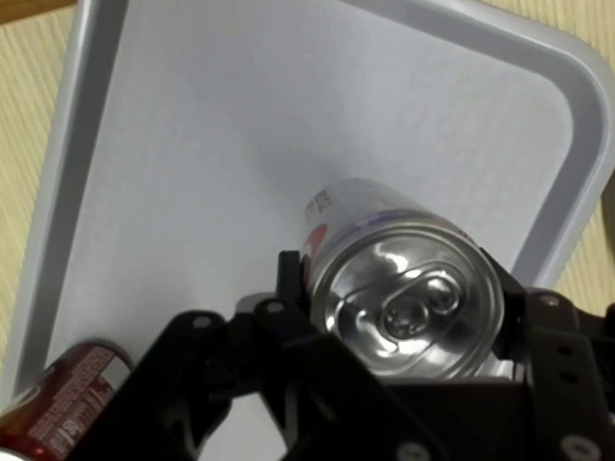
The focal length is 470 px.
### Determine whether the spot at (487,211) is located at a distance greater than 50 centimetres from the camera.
No

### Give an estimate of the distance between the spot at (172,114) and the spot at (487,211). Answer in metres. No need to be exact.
That's roughly 0.20 metres.

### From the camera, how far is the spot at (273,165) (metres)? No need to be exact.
Roughly 0.28 metres.

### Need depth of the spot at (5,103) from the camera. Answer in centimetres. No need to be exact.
28 centimetres, roughly.

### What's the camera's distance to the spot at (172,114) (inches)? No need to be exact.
Approximately 11 inches.

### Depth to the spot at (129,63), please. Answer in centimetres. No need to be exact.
The spot at (129,63) sits about 27 centimetres away.

